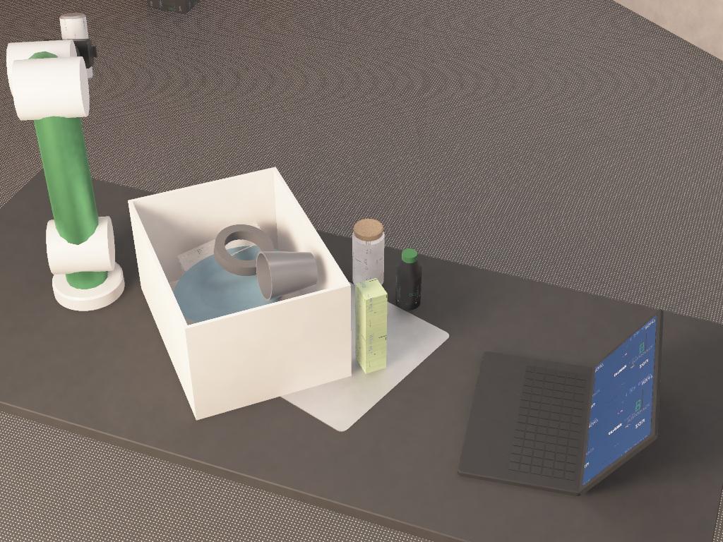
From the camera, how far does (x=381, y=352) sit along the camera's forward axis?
2.184 m

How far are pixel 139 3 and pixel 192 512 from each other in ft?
9.127

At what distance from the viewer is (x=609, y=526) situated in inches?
75.87

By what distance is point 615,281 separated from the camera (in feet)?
11.632

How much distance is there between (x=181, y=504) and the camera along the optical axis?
288.2 cm

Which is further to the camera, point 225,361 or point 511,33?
point 511,33

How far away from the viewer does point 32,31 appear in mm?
4793

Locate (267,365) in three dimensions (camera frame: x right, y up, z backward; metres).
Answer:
(-0.167, -0.168, -2.097)

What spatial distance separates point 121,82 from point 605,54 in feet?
6.187

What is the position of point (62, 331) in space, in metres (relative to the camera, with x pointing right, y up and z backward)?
(-0.584, -0.118, -2.298)

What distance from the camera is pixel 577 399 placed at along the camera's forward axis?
2.135 metres

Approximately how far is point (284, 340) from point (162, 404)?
0.265 meters

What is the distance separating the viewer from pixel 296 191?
154.06 inches

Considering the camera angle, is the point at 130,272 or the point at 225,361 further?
the point at 130,272

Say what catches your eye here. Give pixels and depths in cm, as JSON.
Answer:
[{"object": "bottle", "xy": [408, 281], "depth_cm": 229.7}]

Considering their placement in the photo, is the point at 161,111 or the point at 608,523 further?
the point at 161,111

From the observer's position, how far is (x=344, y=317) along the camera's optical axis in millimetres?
2101

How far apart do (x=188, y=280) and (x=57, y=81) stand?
44.9cm
